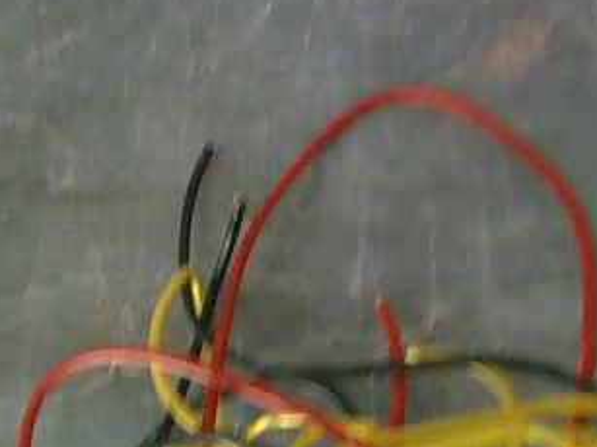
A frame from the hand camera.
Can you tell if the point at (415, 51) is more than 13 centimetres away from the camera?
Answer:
Yes.
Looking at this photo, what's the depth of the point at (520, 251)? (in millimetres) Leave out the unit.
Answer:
186
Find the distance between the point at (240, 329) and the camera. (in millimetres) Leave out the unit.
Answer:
225
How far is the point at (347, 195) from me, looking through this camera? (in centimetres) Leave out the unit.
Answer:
21.4
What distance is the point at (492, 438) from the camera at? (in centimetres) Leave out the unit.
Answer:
18.1
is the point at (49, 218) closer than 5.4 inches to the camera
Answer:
No.
